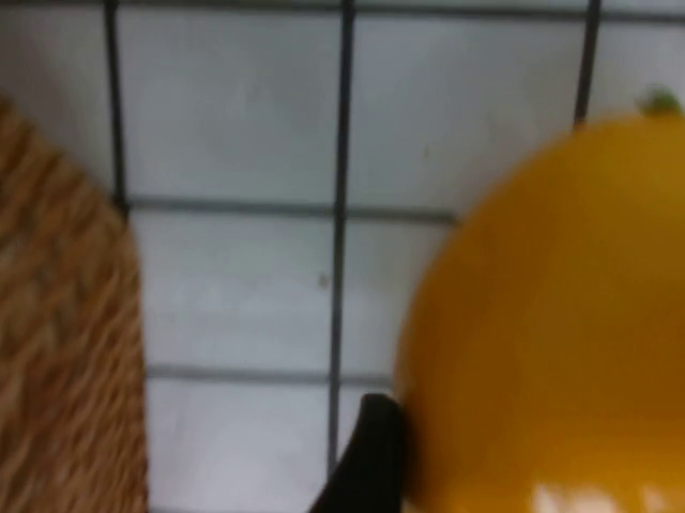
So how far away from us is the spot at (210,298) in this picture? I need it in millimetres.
195mm
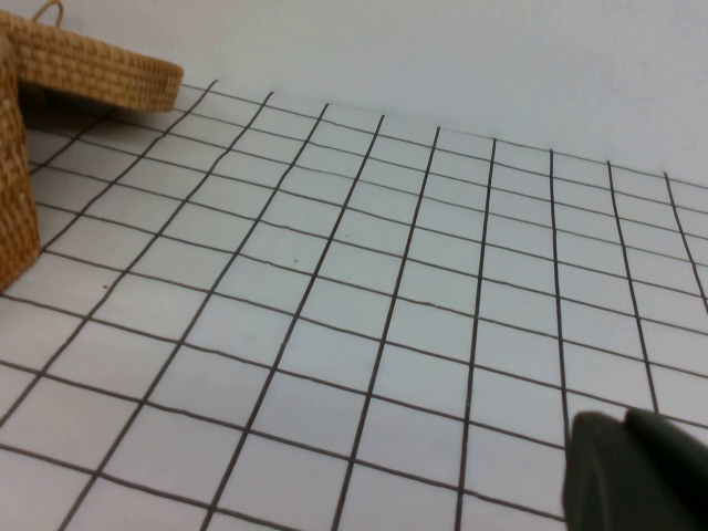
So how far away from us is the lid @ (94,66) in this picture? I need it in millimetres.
390mm
